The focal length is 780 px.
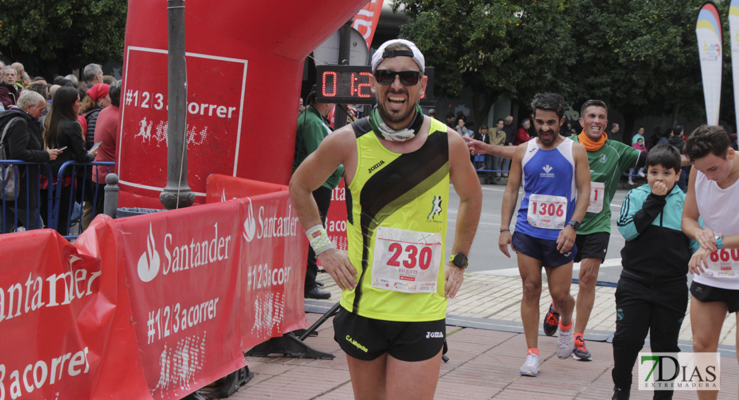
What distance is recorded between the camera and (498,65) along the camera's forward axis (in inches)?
1019

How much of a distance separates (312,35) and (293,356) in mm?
2605

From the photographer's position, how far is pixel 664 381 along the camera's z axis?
5.16m

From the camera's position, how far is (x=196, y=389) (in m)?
4.76

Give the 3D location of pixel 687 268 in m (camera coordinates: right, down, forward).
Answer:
(2.08, 0.45, 5.09)

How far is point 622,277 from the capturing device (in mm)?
5211

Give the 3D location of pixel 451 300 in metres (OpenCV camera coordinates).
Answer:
(0.90, 1.10, 8.56)

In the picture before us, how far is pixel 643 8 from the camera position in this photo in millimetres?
28656

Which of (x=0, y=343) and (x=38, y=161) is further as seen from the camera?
(x=38, y=161)

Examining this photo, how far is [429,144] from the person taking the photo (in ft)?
11.6

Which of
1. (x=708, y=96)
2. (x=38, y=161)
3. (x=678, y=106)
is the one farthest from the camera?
(x=678, y=106)

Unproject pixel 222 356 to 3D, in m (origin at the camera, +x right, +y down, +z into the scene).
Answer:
(-0.97, 1.03, 5.13)

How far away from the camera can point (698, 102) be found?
29.5 meters

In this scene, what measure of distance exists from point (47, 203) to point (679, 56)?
24.7 metres

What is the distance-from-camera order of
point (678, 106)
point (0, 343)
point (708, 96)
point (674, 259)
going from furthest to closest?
point (678, 106) → point (708, 96) → point (674, 259) → point (0, 343)

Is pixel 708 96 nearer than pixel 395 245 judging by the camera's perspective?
No

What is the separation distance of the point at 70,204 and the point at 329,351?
11.9 ft

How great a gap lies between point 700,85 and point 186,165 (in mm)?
27451

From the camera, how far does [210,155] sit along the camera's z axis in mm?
6238

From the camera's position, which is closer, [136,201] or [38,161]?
[136,201]

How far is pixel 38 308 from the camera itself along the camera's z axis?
3396 millimetres

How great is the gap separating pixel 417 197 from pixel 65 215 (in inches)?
245

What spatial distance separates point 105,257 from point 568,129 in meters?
26.3
